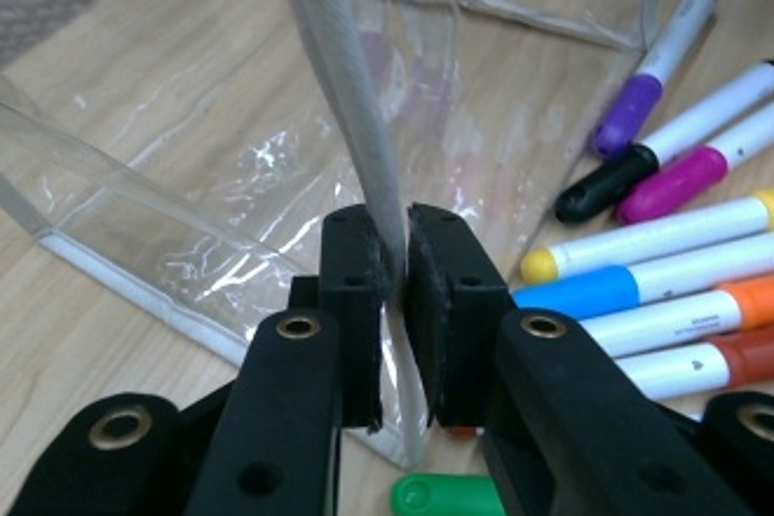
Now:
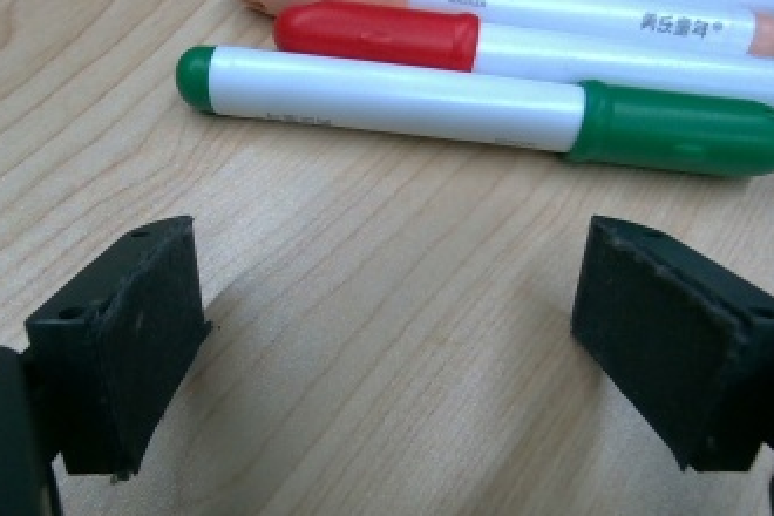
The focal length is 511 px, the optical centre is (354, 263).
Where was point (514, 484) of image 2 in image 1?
out of view
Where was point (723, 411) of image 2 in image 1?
on the gripper
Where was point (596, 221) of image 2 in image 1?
on the gripper
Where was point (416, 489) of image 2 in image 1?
out of view
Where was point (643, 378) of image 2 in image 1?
on the gripper
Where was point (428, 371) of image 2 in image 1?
out of view
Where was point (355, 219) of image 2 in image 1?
out of view
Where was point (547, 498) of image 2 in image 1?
out of view
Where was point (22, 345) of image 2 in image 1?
on the gripper
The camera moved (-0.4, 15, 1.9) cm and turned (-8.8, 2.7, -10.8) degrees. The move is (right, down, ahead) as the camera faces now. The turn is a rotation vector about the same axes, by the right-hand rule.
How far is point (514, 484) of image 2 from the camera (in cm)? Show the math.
Same point in image 1: out of view, so can't triangulate
Estimated depth: about 8.9 cm
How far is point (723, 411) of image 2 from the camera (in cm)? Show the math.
Same point in image 1: it moves with the camera, so can't triangulate
Estimated depth: about 6.0 cm
